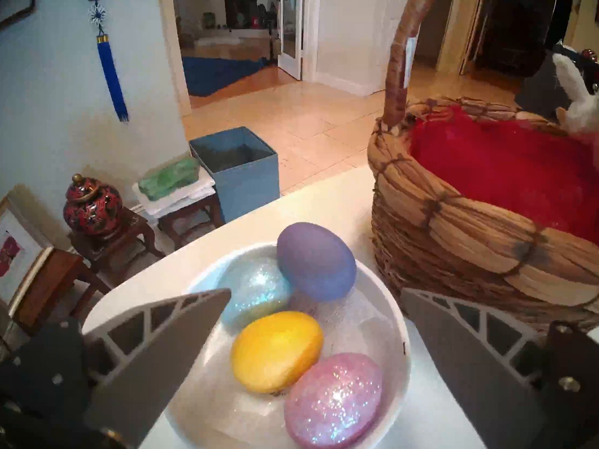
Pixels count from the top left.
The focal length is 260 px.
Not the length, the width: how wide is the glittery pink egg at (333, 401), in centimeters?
Close to 5.5 centimeters.
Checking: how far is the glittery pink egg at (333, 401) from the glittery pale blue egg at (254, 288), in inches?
Approximately 2.9 inches.
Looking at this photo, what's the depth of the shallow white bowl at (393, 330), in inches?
It's roughly 5.8 inches from the lens.
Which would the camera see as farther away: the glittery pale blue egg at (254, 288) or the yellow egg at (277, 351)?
That would be the glittery pale blue egg.
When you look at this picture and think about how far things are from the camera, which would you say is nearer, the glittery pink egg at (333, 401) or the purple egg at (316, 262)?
The glittery pink egg is closest.
